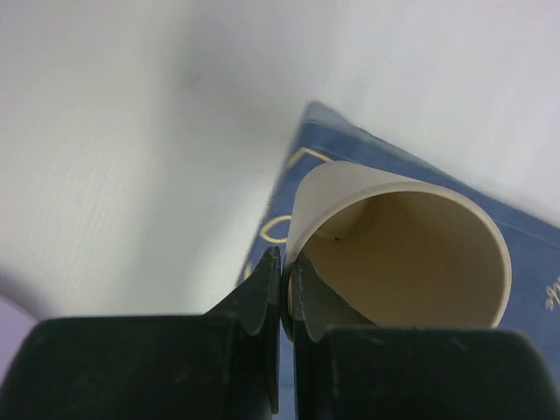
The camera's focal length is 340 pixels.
Please tell me the depth of pixel (227, 110) as seen from the camera.
(A) 422 mm
(B) 293 mm
B
In this image, is pixel (215, 234) over 660 mm away from the camera?
(A) No
(B) Yes
A
Work out how far pixel (143, 88) is from the camera's viewpoint.
(A) 473 mm
(B) 813 mm
(C) 275 mm
C
Taking depth into account, what's the distance between pixel (354, 95) and pixel (3, 95)?
(A) 201 mm
(B) 566 mm
(C) 401 mm
(D) 284 mm
D
Judge whether pixel (354, 95) lies more than 590 mm away from the camera.
(A) Yes
(B) No
B
